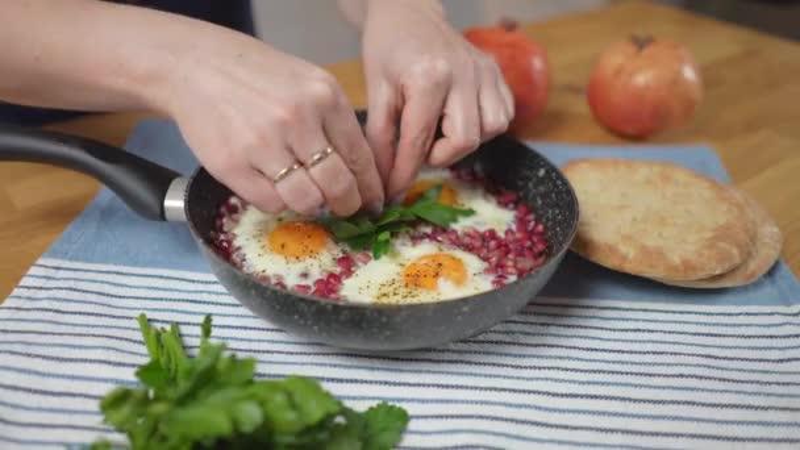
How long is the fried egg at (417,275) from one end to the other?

9 centimeters.

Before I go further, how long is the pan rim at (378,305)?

21 centimeters.

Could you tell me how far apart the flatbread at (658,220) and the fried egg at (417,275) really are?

20 centimeters.

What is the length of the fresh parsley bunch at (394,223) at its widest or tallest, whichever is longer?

9 centimeters.

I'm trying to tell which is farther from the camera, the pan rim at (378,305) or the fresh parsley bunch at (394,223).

The fresh parsley bunch.

